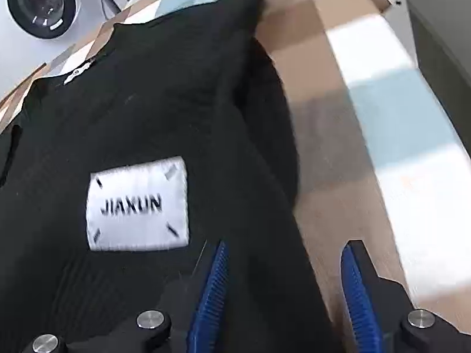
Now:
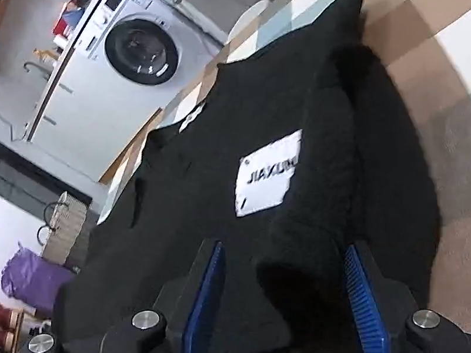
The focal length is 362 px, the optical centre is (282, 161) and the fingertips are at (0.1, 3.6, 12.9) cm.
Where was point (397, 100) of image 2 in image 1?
[276, 80]
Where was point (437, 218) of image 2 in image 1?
[296, 188]
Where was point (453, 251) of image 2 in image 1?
[308, 219]
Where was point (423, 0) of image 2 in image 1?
[324, 1]
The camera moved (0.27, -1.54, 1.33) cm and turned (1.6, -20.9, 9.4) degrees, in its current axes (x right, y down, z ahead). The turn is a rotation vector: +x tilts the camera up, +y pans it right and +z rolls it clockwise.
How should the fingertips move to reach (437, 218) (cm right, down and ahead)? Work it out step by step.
Same point in image 1: (296, 188)
Lens distortion: too large to triangulate
Depth ≈ 16.6 cm
Right of the camera ≈ 7.7 cm
Down from the camera ≈ 2.8 cm
From the fingertips = (right, down, depth) − fingertips = (7.7, 2.8, 16.6) − (0.1, 3.6, 12.9) = (7.6, -0.8, 3.7) cm
Is that point where the fingertips would close? no
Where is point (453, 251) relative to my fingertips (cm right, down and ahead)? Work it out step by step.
Same point in image 1: (308, 219)
Lens distortion: too large to triangulate
Depth ≈ 15.1 cm
Right of the camera ≈ 8.0 cm
Down from the camera ≈ 4.2 cm
From the fingertips = (right, down, depth) − fingertips = (8.0, 4.2, 15.1) − (0.1, 3.6, 12.9) = (7.9, 0.6, 2.2) cm
Is that point where the fingertips would close? no
